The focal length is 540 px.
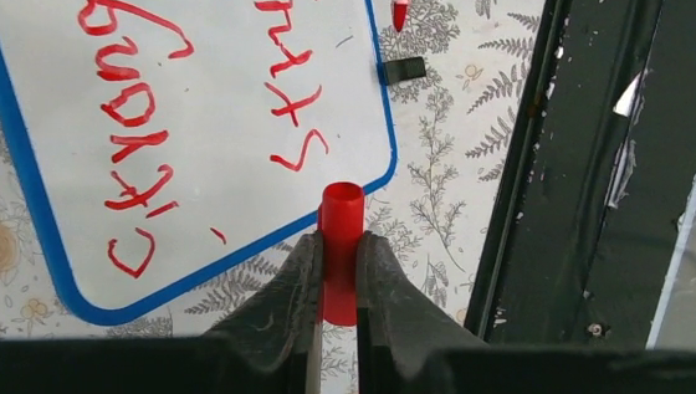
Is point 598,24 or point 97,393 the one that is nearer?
point 97,393

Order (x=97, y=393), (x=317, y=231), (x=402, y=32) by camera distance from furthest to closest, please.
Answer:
(x=402, y=32)
(x=317, y=231)
(x=97, y=393)

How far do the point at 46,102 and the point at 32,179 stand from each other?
2.6 cm

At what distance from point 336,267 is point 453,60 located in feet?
0.834

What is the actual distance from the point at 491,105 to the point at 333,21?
129 millimetres

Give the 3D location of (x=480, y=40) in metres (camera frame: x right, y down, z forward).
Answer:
(0.087, -0.103, 0.346)

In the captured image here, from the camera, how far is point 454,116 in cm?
35.7

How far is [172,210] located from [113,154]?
1.25 inches

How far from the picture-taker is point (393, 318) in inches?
3.38

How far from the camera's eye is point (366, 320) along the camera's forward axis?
0.285 feet

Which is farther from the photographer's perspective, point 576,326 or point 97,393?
point 576,326

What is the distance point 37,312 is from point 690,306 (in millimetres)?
472

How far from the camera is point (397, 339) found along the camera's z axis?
0.076m

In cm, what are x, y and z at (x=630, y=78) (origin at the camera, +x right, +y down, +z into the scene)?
(19.2, -8.0, 35.5)

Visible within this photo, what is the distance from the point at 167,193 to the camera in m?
0.210

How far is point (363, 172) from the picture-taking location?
309 mm

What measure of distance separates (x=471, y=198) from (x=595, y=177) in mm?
89

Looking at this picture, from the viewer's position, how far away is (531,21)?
34.5 cm

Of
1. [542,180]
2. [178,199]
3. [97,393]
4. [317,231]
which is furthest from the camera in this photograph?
[542,180]

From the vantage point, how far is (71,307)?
182mm

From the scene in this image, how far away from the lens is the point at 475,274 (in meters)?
0.383

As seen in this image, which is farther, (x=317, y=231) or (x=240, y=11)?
(x=240, y=11)

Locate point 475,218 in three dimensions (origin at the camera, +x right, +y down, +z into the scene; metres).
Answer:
(0.089, 0.015, 0.374)
